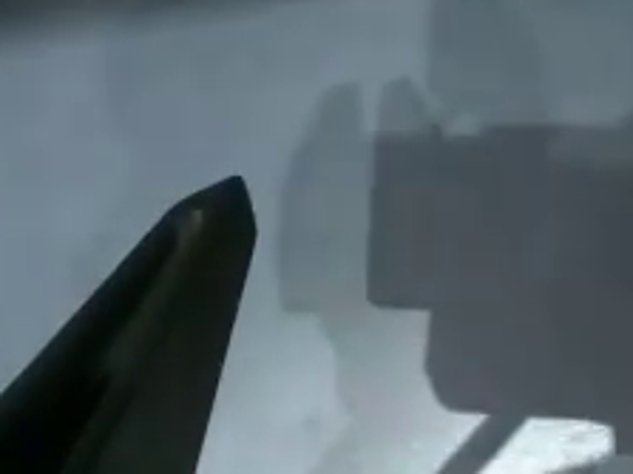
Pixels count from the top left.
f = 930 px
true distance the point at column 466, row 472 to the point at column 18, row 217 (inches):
4
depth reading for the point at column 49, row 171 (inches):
8
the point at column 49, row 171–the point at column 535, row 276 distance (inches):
4
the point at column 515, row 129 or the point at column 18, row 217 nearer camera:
point at column 515, row 129
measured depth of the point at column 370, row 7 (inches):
7
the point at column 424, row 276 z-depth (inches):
7
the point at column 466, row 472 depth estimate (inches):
7
